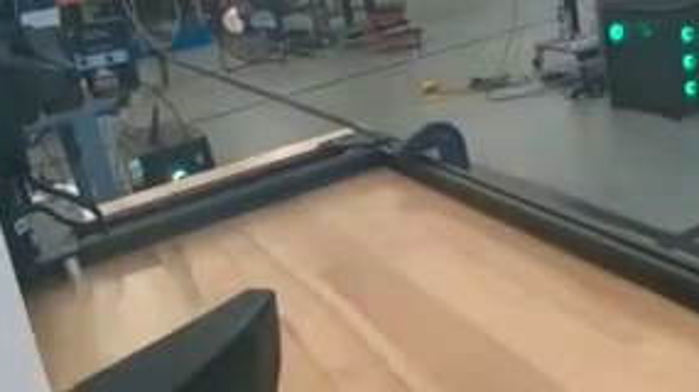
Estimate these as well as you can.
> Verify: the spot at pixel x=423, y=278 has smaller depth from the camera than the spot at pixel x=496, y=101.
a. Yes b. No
a
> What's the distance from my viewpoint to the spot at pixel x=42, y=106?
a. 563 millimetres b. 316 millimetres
a
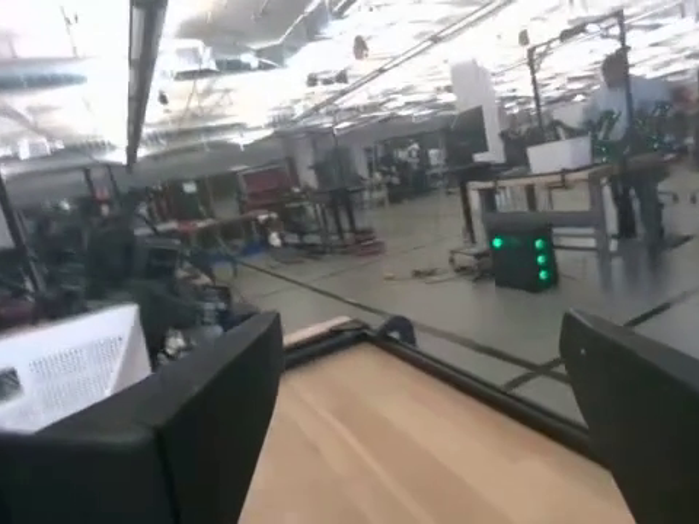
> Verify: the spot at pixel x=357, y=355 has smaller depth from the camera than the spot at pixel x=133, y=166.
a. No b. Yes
b
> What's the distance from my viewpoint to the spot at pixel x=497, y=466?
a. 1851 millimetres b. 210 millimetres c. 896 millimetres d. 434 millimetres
d
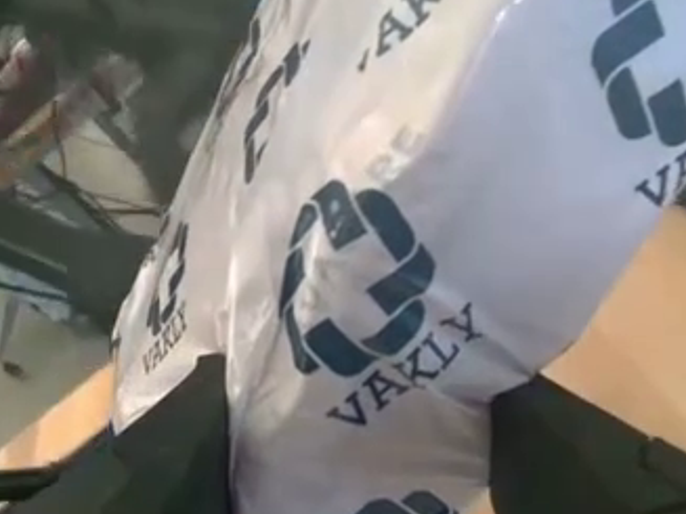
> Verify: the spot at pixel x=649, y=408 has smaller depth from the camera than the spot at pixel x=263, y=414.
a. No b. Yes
a
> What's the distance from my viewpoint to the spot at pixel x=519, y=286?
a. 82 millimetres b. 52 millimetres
a
